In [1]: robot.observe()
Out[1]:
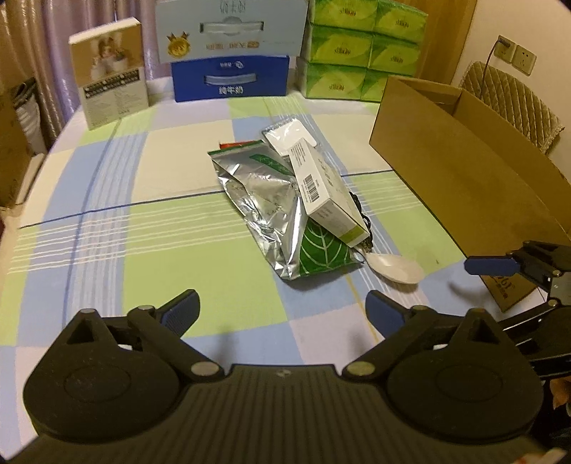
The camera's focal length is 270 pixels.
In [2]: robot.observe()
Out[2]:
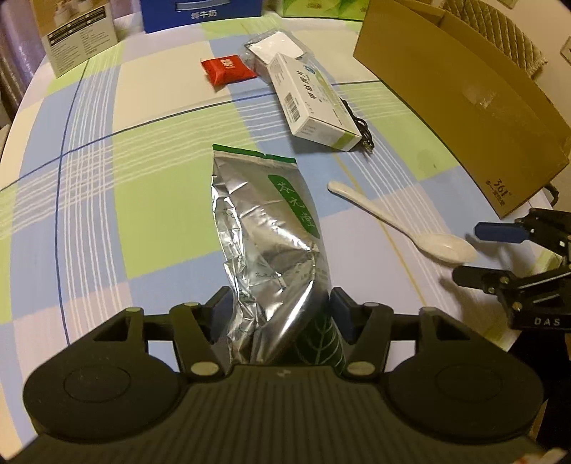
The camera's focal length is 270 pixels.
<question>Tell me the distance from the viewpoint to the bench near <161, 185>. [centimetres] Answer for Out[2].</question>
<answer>approx. 21.8 centimetres</answer>
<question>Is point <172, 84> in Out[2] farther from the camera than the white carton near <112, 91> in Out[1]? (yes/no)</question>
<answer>no</answer>
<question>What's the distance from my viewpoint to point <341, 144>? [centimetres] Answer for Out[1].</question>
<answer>approx. 40.6 centimetres</answer>
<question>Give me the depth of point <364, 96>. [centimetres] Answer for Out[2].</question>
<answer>approx. 31.3 centimetres</answer>
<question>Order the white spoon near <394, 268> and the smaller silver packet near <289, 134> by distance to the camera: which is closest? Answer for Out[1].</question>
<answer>the white spoon</answer>
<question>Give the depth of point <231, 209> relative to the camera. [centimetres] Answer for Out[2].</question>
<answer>approx. 13.3 centimetres</answer>
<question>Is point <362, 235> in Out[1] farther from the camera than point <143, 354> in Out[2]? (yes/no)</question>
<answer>yes</answer>
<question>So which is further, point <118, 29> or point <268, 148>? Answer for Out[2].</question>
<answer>point <118, 29></answer>
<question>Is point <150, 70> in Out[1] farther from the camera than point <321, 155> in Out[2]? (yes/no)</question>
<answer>yes</answer>
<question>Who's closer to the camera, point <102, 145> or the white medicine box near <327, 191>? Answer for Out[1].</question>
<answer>the white medicine box near <327, 191></answer>
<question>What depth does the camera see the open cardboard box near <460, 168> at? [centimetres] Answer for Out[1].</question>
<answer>approx. 25.7 centimetres</answer>
